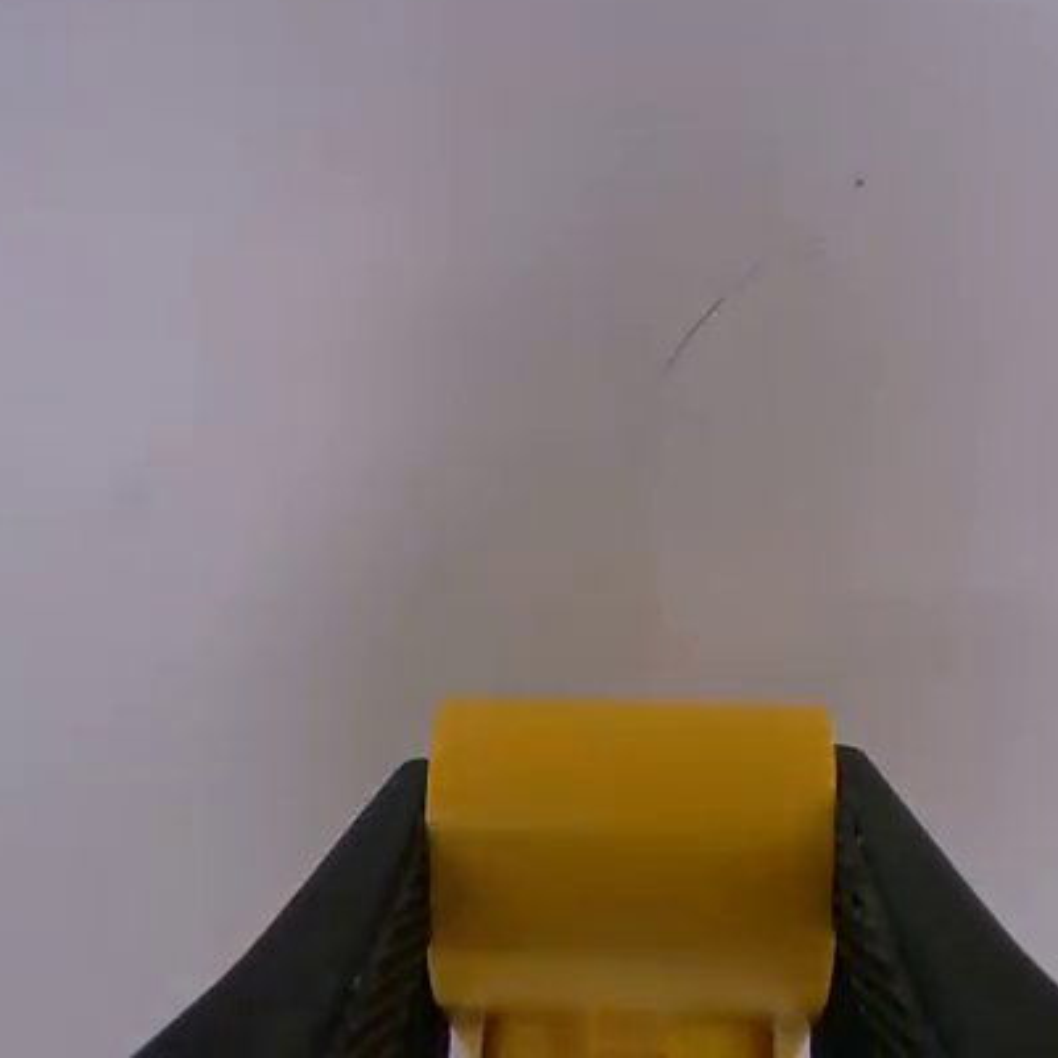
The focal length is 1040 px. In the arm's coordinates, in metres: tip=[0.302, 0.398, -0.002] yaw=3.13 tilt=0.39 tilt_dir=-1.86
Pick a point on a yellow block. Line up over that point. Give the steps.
Yellow block: pixel (634, 856)
Where the gripper would land: (625, 816)
Gap right in the picture ≈ -0.001 m
Gap up in the picture ≈ 0.004 m
Picture right, in the arm's axes = (cos(yaw), sin(yaw)) = (cos(3.13), sin(3.13)) = (-1.000, 0.012)
Picture up, in the arm's axes = (-sin(yaw), cos(yaw)) = (-0.012, -1.000)
Move = gap right · picture right + gap up · picture up = -0.001 · (-1.000, 0.012) + 0.004 · (-0.012, -1.000) = (0.001, -0.004) m
New position = tip + move = (0.302, 0.398) + (0.001, -0.004) = (0.303, 0.394) m
Distance to move = √(0.001² + (-0.004)²) = 0.004 m
Lined up to begin with (within 0.02 m)? 0.004 < 0.02, so yes
